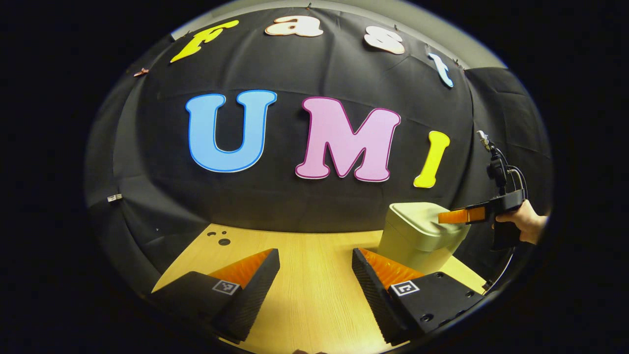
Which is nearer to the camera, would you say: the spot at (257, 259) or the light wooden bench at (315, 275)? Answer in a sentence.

The spot at (257, 259) is closer.

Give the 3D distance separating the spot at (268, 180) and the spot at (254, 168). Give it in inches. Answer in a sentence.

That's roughly 2.6 inches.

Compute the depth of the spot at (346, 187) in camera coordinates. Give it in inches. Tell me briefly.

About 22.6 inches.

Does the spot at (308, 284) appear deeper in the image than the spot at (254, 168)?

no

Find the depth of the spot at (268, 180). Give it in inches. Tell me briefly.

Approximately 20.6 inches.

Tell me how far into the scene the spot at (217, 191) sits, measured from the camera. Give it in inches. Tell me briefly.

Maybe 20.4 inches.

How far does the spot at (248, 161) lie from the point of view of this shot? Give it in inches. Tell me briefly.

Roughly 18.9 inches from the viewpoint.

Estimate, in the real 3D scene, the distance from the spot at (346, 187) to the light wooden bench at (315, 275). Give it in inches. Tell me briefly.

Best guess: 14.6 inches.

